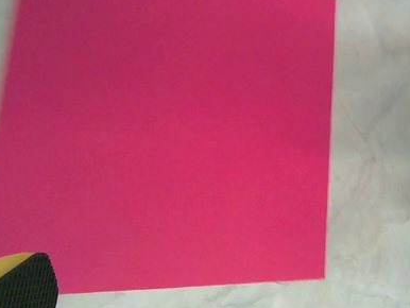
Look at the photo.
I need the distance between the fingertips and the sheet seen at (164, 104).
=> About 142 millimetres from the sheet seen at (164, 104).
